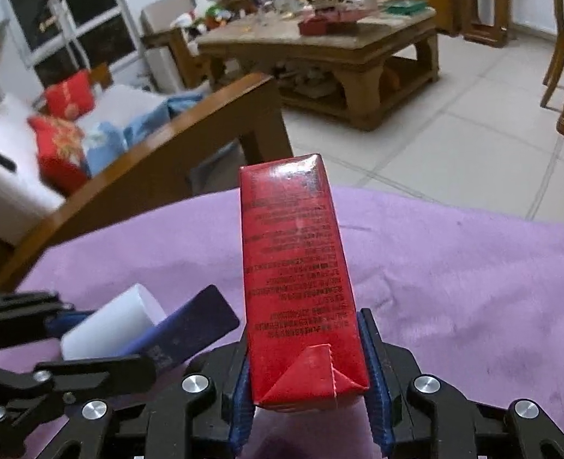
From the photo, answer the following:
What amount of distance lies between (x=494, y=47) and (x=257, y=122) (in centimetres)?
245.9

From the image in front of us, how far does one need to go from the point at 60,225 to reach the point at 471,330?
2.522ft

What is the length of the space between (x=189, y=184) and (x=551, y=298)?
79.9 cm

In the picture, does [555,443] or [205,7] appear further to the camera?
[205,7]

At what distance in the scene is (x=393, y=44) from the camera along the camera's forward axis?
1.393 m

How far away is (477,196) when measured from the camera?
1.127 m

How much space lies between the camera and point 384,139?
58.95 inches

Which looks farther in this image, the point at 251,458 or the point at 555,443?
the point at 251,458

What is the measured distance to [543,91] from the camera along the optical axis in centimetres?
151.8

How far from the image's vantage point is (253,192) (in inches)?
4.47

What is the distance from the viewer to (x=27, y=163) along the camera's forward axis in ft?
2.565

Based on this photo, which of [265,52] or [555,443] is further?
[265,52]

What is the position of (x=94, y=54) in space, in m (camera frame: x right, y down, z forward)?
(-1.868, -1.717, 2.642)

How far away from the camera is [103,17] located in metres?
2.501

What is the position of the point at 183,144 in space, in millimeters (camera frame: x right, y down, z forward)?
(-231, -197, 750)

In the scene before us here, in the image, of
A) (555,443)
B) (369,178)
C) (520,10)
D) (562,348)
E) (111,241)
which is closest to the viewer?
(555,443)

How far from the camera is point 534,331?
0.119 meters

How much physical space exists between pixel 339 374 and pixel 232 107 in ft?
2.606

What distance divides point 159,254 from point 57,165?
0.874 meters

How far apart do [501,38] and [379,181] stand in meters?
2.113

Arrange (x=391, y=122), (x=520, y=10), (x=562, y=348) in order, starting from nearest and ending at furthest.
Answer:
(x=562, y=348), (x=391, y=122), (x=520, y=10)

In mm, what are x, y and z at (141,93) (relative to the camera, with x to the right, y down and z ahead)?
(-865, -827, 1819)

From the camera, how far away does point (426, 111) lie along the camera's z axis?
1.594m
